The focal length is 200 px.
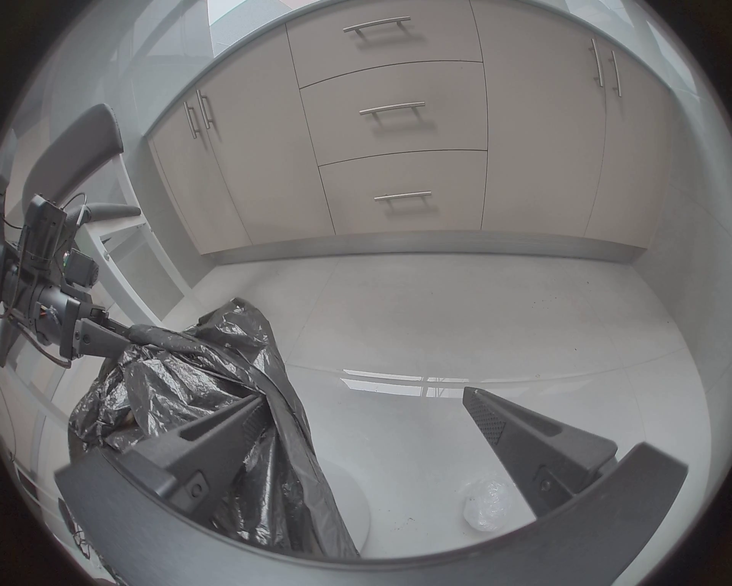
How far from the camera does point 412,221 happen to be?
1.797 ft

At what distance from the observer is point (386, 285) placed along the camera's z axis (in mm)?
572

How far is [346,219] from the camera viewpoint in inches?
23.23

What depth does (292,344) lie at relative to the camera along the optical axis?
0.461 meters

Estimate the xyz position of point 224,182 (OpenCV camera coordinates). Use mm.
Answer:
(-510, -397, 555)

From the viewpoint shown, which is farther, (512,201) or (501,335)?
(512,201)

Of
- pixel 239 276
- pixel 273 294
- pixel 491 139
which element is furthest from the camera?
pixel 239 276

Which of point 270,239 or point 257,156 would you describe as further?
point 270,239

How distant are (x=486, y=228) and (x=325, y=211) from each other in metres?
0.489

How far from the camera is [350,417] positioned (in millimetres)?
312

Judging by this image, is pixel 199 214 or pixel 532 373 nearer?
pixel 532 373

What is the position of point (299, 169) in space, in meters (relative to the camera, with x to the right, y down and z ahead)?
(-0.195, -0.362, 0.502)

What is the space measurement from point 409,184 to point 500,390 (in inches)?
20.32

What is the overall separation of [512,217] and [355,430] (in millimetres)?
646

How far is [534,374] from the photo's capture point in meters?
0.292

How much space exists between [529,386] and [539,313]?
8.22 inches

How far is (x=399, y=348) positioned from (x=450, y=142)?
0.499 metres

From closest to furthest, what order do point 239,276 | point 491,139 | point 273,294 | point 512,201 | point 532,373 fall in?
point 532,373 < point 491,139 < point 512,201 < point 273,294 < point 239,276

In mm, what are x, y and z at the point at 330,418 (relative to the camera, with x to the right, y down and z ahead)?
(-64, 223, 315)

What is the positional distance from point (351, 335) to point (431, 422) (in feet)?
0.825

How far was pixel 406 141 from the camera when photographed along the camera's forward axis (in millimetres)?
407

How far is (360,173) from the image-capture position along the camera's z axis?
1.590 ft

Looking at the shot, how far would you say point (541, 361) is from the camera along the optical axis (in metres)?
0.306
